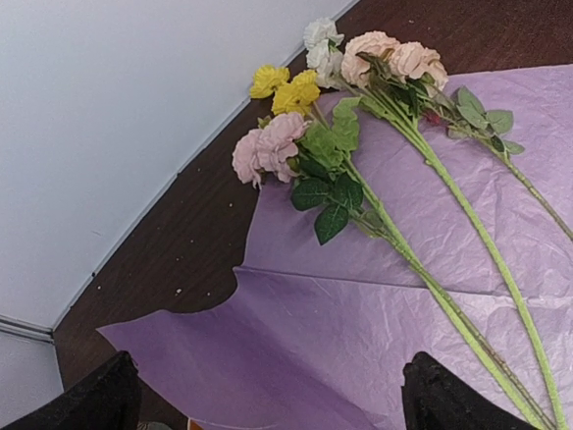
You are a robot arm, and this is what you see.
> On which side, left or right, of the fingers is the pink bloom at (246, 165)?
left
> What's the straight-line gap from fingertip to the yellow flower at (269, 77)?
around 17.7 in
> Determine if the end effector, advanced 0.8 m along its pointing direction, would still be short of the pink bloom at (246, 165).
no
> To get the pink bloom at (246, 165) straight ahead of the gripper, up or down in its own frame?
down
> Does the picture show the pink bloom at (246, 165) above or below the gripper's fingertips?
above
